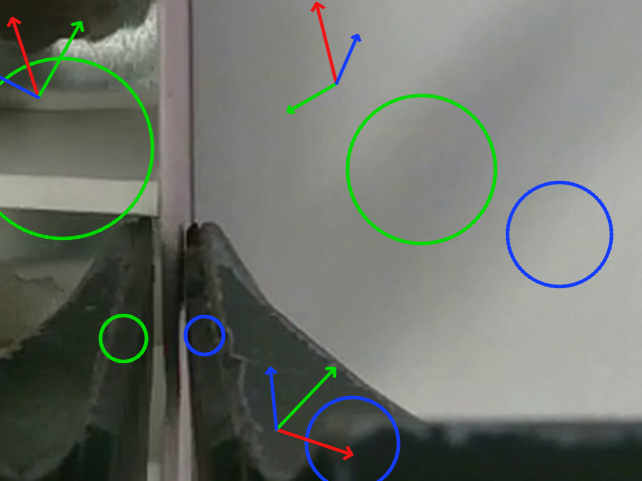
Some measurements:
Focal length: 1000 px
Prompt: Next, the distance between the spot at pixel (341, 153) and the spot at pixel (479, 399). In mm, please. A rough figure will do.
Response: 64

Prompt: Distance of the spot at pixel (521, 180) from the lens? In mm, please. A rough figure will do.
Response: 216

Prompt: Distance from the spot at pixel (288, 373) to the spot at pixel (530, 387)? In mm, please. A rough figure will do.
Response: 149

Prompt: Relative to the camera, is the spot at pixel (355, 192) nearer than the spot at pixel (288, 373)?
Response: Nope

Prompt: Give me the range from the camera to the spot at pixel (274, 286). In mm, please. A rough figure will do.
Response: 214

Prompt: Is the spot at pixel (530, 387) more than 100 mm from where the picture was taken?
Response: Yep

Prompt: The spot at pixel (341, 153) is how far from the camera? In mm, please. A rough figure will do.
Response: 208

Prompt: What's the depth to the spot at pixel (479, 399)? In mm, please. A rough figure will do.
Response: 229

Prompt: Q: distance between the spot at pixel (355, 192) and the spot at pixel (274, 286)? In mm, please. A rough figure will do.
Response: 26

